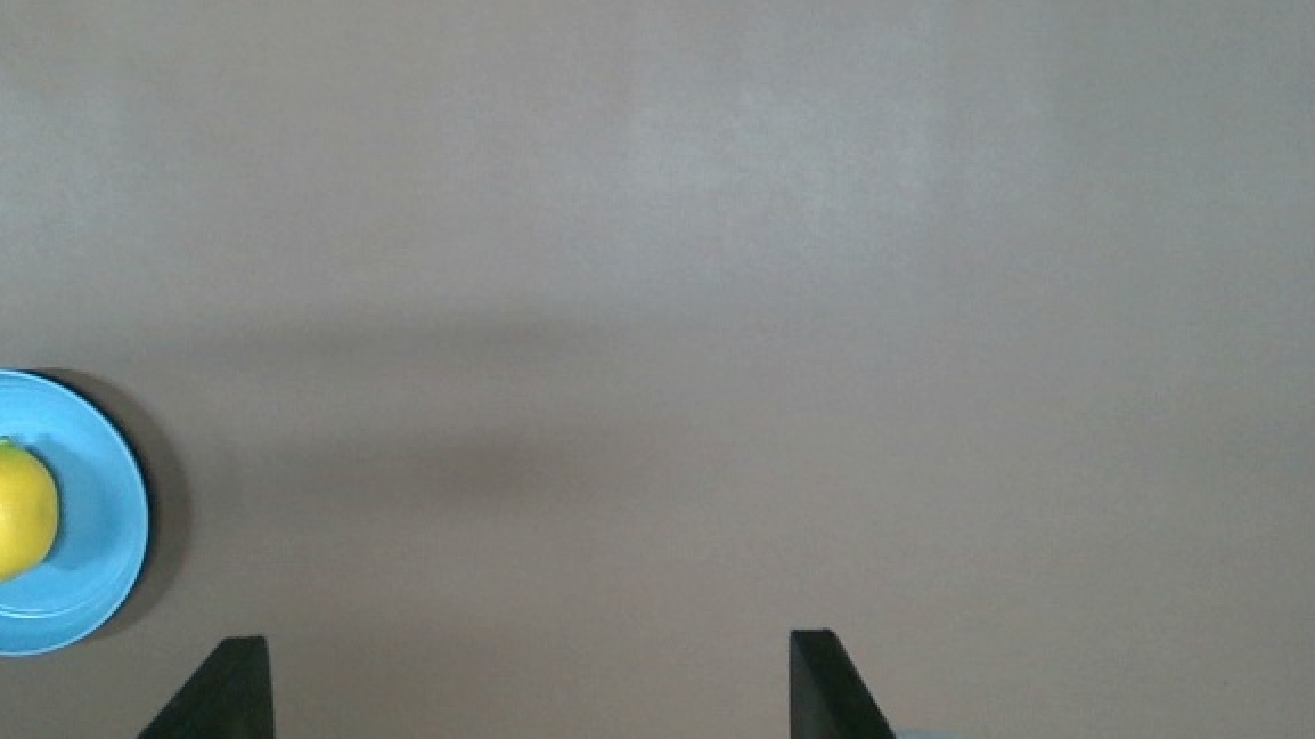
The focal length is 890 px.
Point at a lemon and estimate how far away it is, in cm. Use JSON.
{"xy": [1, 502], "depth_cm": 55.5}
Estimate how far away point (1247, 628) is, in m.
0.598
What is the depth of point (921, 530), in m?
0.599
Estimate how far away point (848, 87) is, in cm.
57.2
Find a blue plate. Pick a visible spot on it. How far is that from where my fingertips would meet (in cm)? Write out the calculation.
Where the fingertips would meet: pixel (533, 644), depth ≈ 16.4 cm
Blue plate: pixel (51, 605), depth ≈ 61.0 cm
Ahead = object depth - fingertip depth = 61.0 - 16.4 = 44.6 cm
Right of the fingertips ≈ -36.6 cm
Down from the fingertips ≈ 13.8 cm
Straight-line distance = sqrt(ahead^2 + right^2 + down^2) = sqrt(44.6^2 + (-36.6)^2 + 13.8^2) = 59.3 cm
